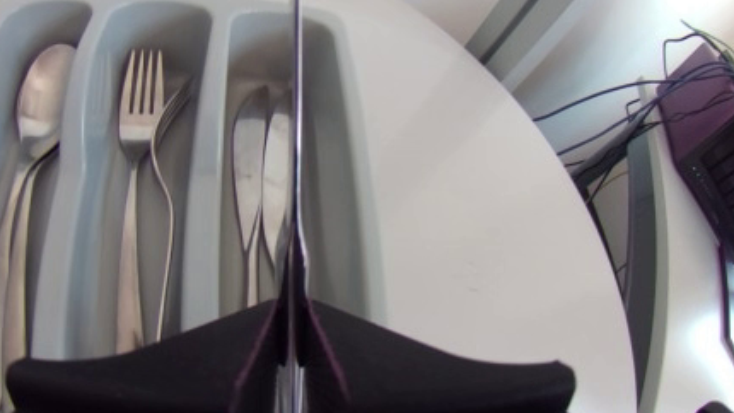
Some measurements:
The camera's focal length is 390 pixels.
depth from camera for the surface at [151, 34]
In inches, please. 6.6in
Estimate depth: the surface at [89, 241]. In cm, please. 14.2cm
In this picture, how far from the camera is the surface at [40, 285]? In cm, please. 11.3cm
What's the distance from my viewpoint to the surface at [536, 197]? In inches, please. 11.8in
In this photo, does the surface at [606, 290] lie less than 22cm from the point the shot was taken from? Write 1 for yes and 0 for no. 0
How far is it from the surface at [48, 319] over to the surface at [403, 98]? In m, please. 0.263m
